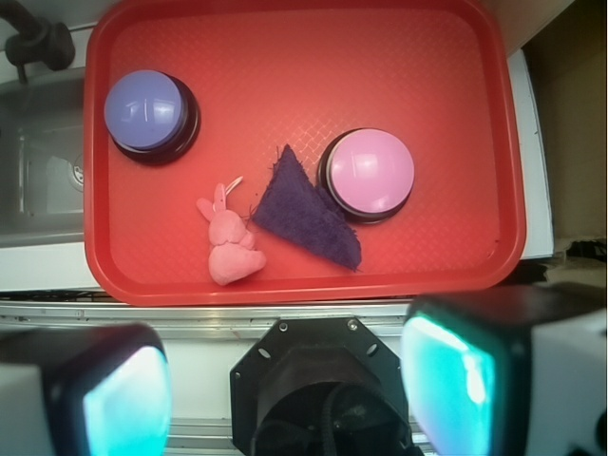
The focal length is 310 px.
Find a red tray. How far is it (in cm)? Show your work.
Location: (286, 38)
Edge pixels: (85, 153), (518, 153)
Size in the image = 518 - 85 = 433 px
Actual size ≈ 42.2 cm
Distance from the camera = focal length · actual size / size in the image = 310 · 42.2 / 433 = 30.2 cm
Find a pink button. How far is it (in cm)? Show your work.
Location: (369, 174)
Edge pixels: (332, 148), (407, 198)
Size in the image = √((407 - 332)² + (198 - 148)²) = 90 px
Actual size ≈ 7.8 cm
Distance from the camera = focal length · actual size / size in the image = 310 · 7.8 / 90 = 26.9 cm
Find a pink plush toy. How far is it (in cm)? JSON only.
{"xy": [229, 242], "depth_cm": 27.3}
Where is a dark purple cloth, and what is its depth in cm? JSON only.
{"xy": [301, 211], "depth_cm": 27.9}
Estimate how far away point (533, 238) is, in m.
0.317
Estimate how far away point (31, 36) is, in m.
0.275
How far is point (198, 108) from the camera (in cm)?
30.1
